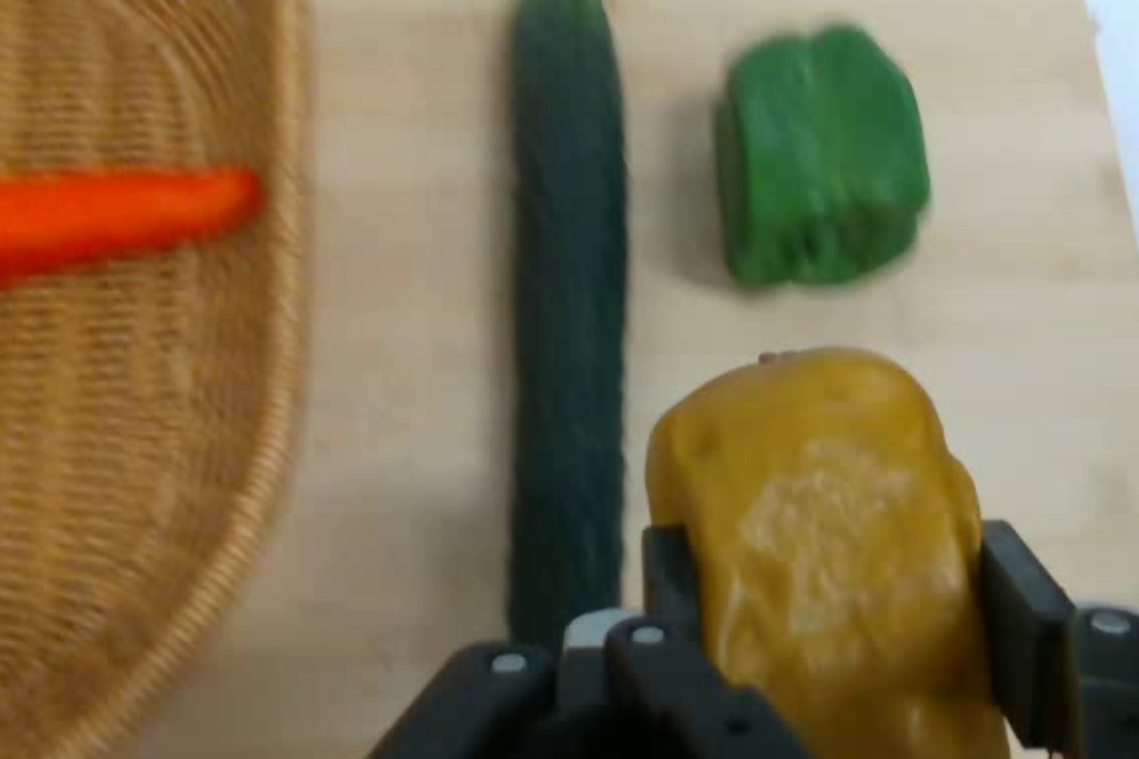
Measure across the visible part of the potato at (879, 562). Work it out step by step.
Actual size ≈ 4.3 cm
Edges: (699, 585), (979, 550)
Apparent size = √((979 − 699)² + (585 − 550)²) = 282 px
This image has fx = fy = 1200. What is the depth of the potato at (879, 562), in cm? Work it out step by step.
Distance from the camera = focal length × actual size / apparent size = 1200 × 4.3 / 282 = 18.3 cm
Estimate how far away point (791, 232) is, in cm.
38.6
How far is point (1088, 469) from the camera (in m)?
0.421
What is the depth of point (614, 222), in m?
0.399
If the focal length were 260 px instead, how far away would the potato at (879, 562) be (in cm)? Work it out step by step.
Distance from the camera = focal length × actual size / apparent size = 260 × 4.3 / 282 = 4.0 cm
